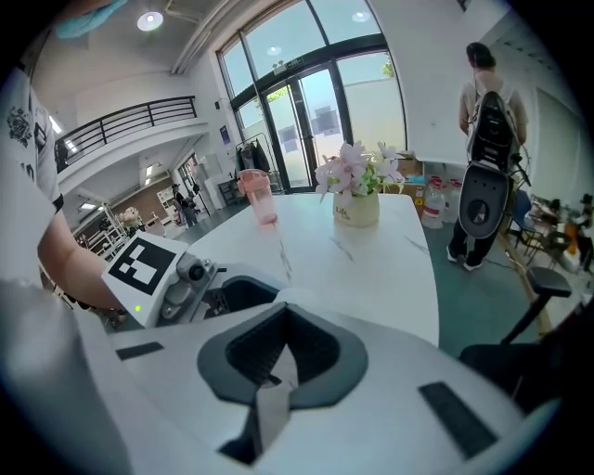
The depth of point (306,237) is 0.345m.
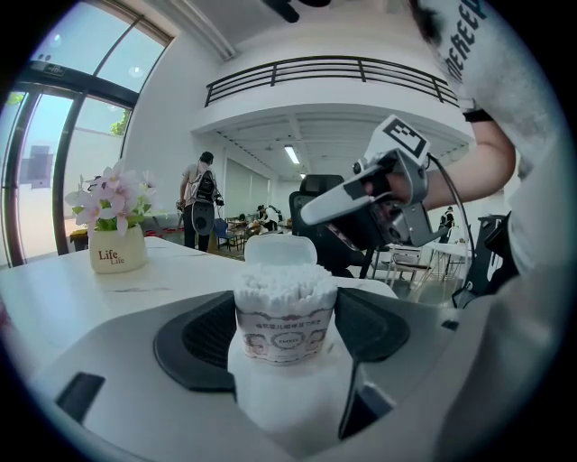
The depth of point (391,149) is 0.115m.
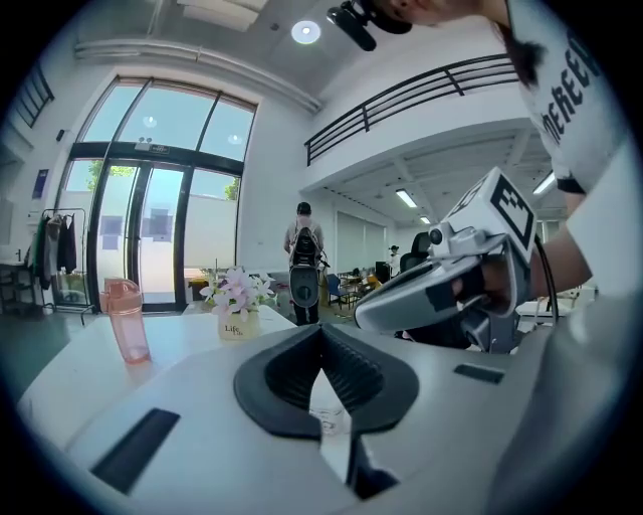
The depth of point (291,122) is 2.859m.
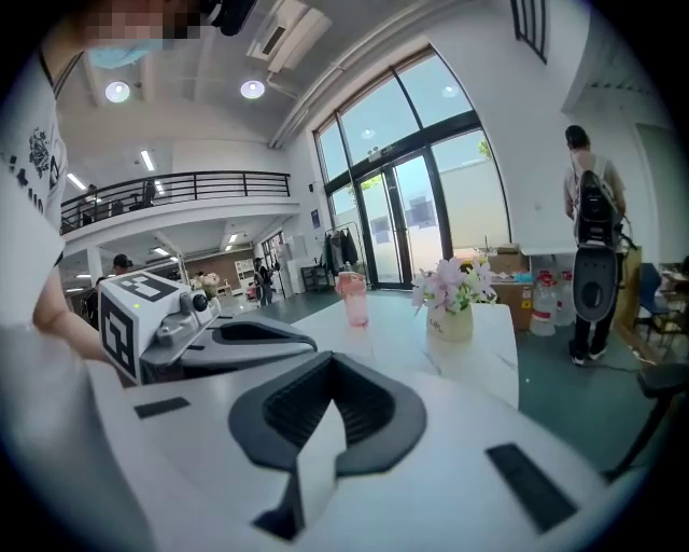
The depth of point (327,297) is 3.580m.
